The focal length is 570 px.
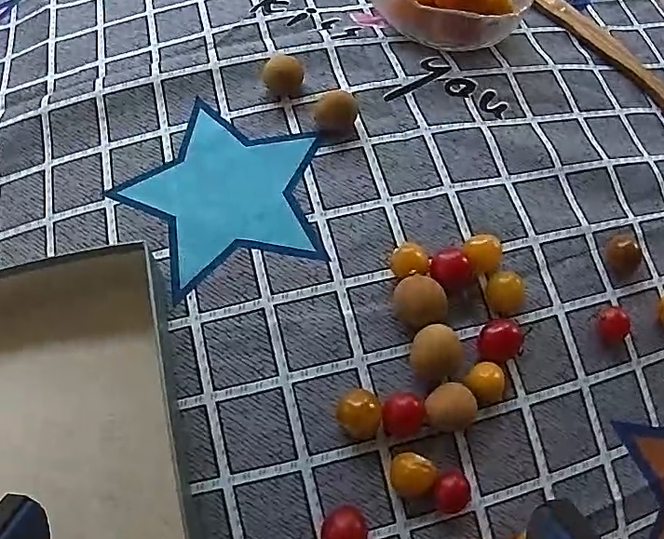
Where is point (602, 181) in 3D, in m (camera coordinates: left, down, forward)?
(-0.173, -0.060, 0.338)

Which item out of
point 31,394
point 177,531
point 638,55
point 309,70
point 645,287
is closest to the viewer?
point 177,531

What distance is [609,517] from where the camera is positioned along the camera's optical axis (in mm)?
254

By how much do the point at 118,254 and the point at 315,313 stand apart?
0.342 ft

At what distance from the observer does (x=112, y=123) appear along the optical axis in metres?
0.34

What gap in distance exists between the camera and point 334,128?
1.097 ft

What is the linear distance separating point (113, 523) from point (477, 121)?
313mm

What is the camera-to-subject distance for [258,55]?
1.184ft

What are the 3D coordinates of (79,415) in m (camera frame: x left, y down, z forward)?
(0.127, 0.072, 0.263)

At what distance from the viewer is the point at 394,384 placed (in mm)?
281

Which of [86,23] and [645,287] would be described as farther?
[86,23]

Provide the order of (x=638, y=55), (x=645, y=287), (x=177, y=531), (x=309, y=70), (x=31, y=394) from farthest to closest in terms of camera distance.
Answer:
(x=638, y=55)
(x=309, y=70)
(x=645, y=287)
(x=31, y=394)
(x=177, y=531)

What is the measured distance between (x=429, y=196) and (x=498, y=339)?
0.09 m

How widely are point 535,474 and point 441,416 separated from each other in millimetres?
62

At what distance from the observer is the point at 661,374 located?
0.947 feet

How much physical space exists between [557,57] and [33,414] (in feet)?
1.36

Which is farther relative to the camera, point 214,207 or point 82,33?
point 82,33

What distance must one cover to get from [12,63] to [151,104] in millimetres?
136

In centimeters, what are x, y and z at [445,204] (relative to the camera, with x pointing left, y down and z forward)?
(-6.5, -3.8, 32.4)

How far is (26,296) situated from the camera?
0.28 meters

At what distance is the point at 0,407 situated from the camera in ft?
0.86

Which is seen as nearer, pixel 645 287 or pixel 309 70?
pixel 645 287

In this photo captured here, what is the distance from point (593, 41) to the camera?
15.17 inches
